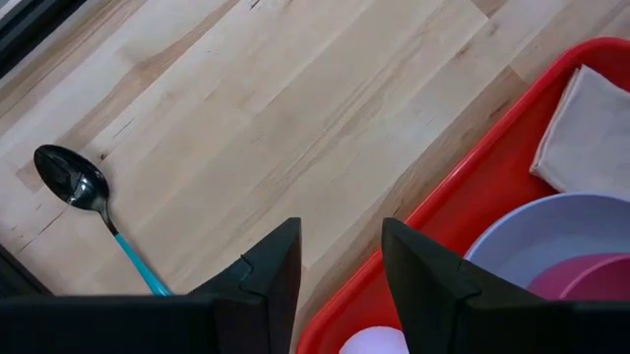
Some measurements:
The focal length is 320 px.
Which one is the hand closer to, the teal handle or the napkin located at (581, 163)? teal handle
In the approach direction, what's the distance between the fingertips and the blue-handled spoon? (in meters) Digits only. 0.154
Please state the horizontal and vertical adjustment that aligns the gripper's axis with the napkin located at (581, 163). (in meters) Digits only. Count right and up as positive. 0.239, -0.032
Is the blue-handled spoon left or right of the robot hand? left
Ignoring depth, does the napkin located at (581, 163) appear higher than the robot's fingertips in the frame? yes
